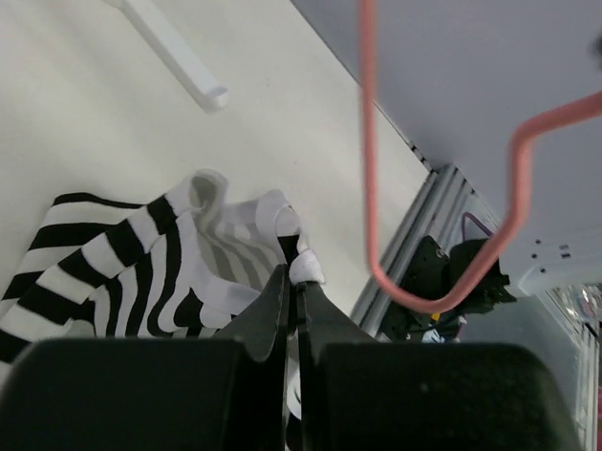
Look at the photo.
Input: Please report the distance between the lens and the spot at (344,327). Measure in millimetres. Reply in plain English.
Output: The camera sees the spot at (344,327) at a depth of 85 mm.
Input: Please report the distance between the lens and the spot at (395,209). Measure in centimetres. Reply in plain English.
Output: The camera is separated from the spot at (395,209) by 61.0 cm.
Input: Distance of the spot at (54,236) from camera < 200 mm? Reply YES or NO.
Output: NO
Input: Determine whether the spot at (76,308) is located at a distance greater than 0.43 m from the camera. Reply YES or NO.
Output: NO
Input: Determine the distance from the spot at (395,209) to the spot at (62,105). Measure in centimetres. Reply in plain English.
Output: The segment joining the spot at (395,209) and the spot at (62,105) has a length of 47.0 cm.
